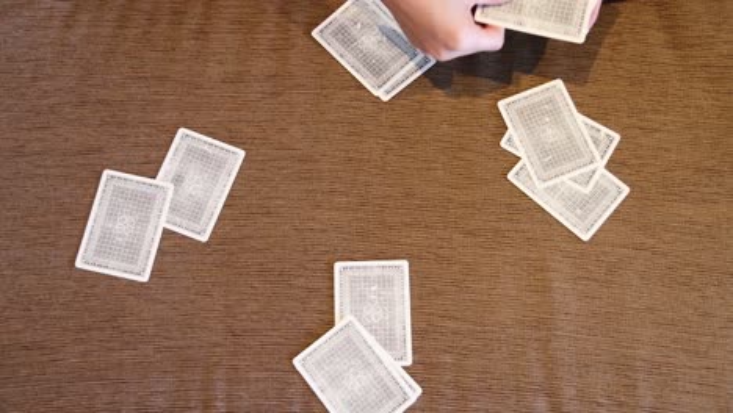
> From where this photo was taken, how far away is the playing card at (574, 201) (cm)? Return JSON.
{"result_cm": 98.5}
> I'm about to grab the playing card at (574, 201). How wide is it (cm)? Return JSON.
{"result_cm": 6.0}
> What length does the playing card at (574, 201) have (cm)? Return JSON.
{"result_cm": 9.7}
